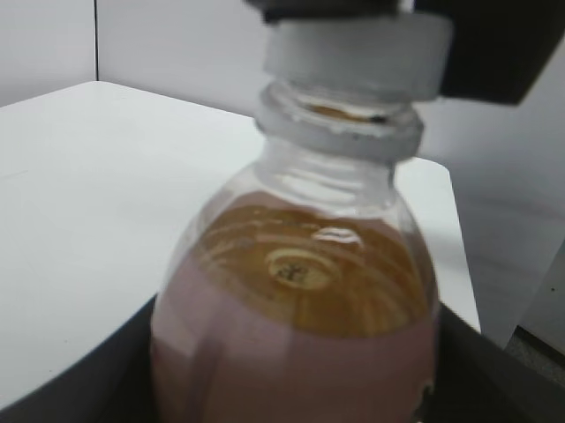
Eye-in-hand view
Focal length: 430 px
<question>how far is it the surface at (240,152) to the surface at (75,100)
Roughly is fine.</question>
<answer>26 centimetres</answer>
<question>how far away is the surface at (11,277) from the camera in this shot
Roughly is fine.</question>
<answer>30 centimetres</answer>
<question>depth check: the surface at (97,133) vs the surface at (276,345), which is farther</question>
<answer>The surface at (97,133)</answer>
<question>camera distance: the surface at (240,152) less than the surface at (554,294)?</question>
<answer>Yes</answer>
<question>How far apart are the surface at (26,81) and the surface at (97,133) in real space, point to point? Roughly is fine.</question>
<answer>20 centimetres</answer>
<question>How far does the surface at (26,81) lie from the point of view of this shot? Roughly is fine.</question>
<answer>64 centimetres</answer>
